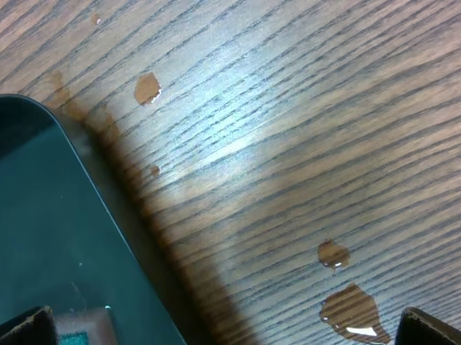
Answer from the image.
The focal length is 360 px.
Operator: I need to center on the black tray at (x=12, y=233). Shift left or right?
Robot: Hmm, left.
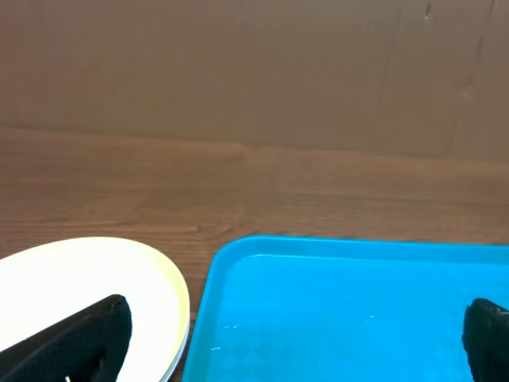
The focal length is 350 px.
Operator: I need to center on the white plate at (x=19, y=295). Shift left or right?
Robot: Hmm, left.
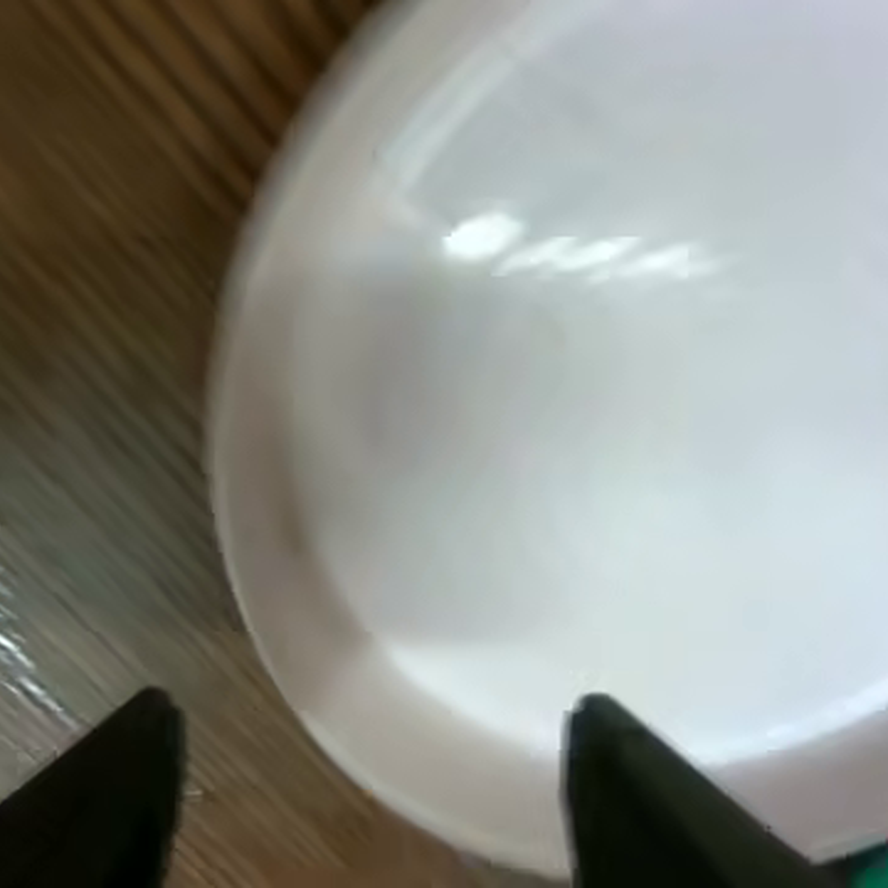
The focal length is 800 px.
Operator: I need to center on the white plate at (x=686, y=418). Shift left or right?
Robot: Hmm, right.
